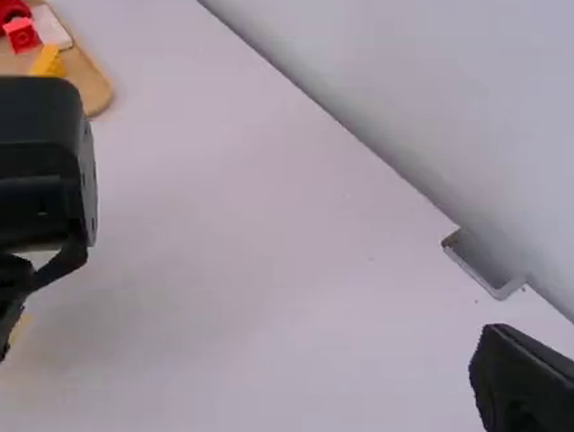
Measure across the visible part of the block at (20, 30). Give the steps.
Real size ≈ 3.8 cm
Edge pixels: (15, 18), (28, 48)
Apparent size = √((28 - 15)² + (48 - 18)²) = 33 px
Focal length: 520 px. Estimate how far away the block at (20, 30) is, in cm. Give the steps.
Distance = focal length · real size / apparent size = 520 · 3.8 / 33 = 59.9 cm
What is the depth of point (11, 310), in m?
0.268
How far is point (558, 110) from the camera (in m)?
0.355
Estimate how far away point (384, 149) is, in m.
0.534
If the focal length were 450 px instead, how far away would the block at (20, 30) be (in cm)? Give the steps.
Distance = focal length · real size / apparent size = 450 · 3.8 / 33 = 51.8 cm
